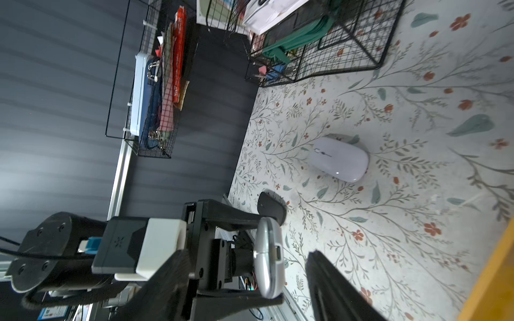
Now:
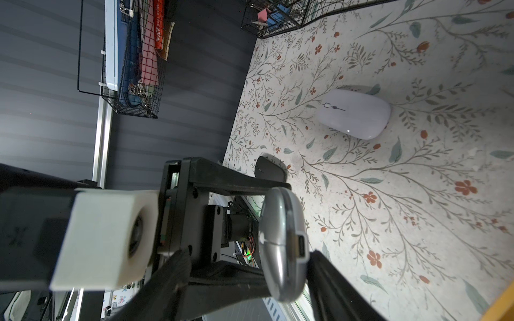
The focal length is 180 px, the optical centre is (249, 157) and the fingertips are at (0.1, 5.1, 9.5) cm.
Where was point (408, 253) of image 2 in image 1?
[393, 290]
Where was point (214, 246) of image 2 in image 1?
[219, 274]
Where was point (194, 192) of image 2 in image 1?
[205, 226]
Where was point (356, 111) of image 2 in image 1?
[341, 157]
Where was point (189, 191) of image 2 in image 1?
[202, 225]
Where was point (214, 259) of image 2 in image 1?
[219, 286]
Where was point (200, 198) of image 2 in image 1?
[209, 232]
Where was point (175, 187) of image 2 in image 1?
[191, 222]
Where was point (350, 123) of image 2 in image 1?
[337, 167]
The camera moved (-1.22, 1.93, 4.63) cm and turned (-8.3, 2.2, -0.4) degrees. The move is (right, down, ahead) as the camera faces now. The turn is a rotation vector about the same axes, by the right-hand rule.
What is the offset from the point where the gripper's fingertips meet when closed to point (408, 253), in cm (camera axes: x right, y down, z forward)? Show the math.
In image 1: (393, 290)
Lens distortion: small
Without the rotation = (393, 290) rotated by (8.3, -2.2, 0.4) degrees = (370, 251)
Shift in x = 370 - 408 = -38 px
Pixels from centre = 370 - 249 = 121 px
Depth = (focal length * move right - pixels from centre * move ahead) / shift = (180 * (-1.22) - 121 * 4.63) / (-38) = (-219.6 - 560.23) / (-38) = -779.83 / (-38) = 20.5 cm
Right of the camera ≈ 18.2 cm
Down from the camera ≈ 10.3 cm
From the fingertips = (right, down, depth) - fingertips = (18.2, 10.3, 20.5) - (0.1, 5.1, 9.5) = (18.1, 5.2, 11.0) cm
Between the fingers? no
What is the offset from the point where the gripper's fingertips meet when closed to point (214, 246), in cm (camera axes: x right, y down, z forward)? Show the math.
In image 1: (219, 274)
Lens distortion: small
Without the rotation = (219, 274) rotated by (8.3, -2.2, 0.4) degrees = (214, 240)
Shift in y = 240 - 246 = -6 px, too small to triangulate
Depth ≈ 16.5 cm
Right of the camera ≈ -3.2 cm
Down from the camera ≈ 7.6 cm
From the fingertips = (right, down, depth) - fingertips = (-3.2, 7.6, 16.5) - (0.1, 5.1, 9.5) = (-3.3, 2.5, 7.0) cm
Between the fingers? no
